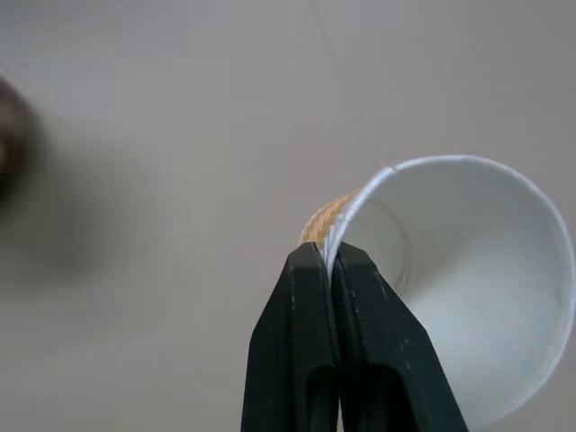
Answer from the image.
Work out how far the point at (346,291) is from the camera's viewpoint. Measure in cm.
It's about 7.0 centimeters away.

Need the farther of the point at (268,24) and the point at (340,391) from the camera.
The point at (268,24) is the farther one.

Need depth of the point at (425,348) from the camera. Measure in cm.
Somewhere near 6.1 centimeters.

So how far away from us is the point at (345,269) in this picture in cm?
Looks like 7.4 centimeters.

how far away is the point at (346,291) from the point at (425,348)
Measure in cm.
It's about 1.7 centimeters.

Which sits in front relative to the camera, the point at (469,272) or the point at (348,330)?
Going with the point at (348,330).

